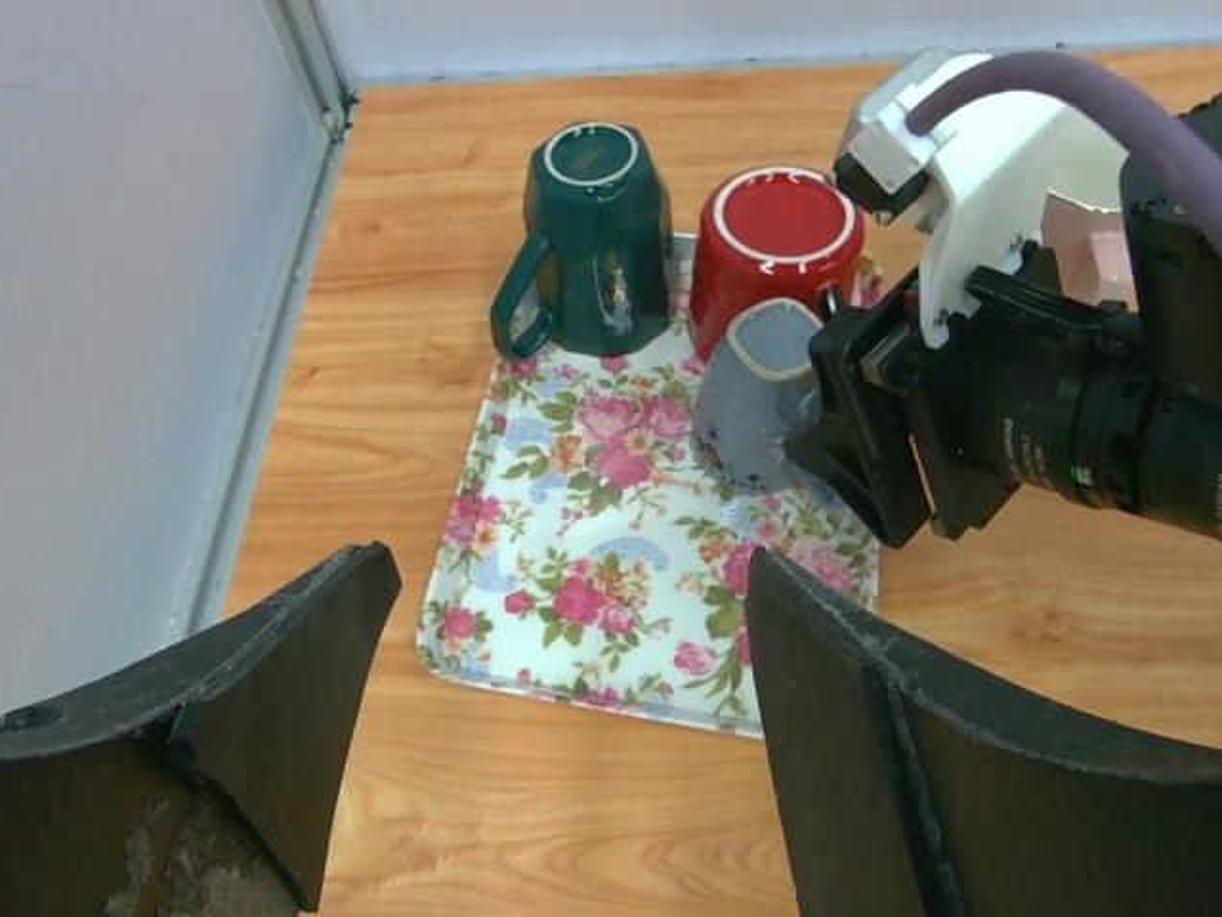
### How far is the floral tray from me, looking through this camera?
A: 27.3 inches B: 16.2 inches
B

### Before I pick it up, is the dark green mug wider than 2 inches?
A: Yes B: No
A

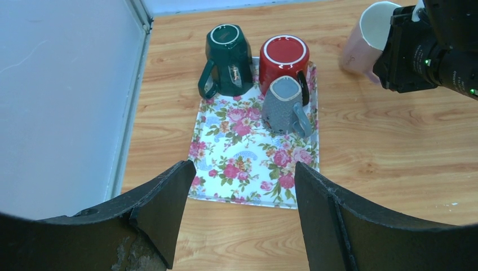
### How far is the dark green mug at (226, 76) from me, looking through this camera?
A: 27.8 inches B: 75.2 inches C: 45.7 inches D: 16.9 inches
D

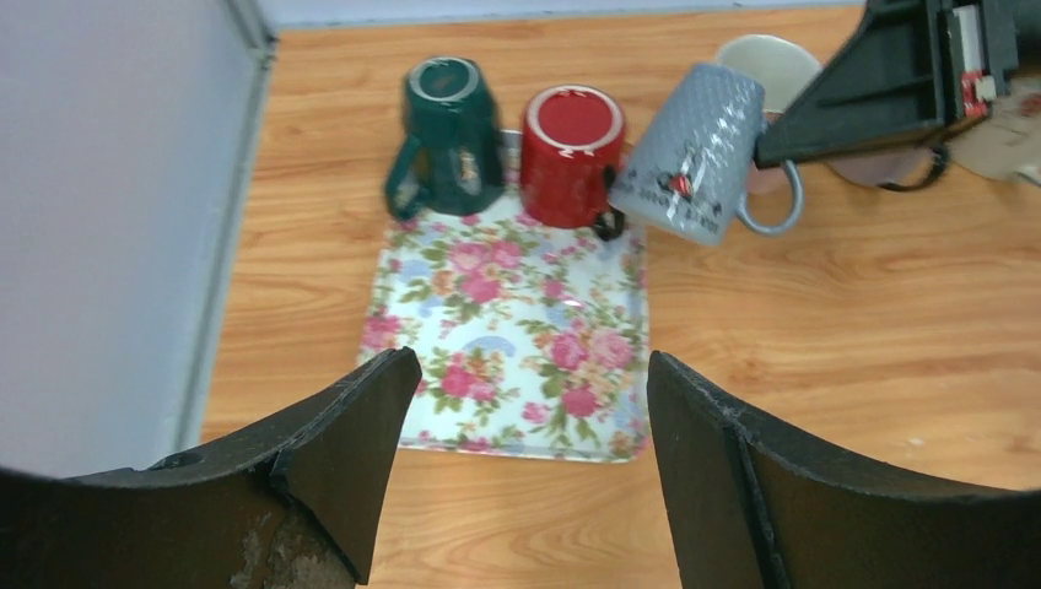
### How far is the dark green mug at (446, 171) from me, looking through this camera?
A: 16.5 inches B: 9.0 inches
A

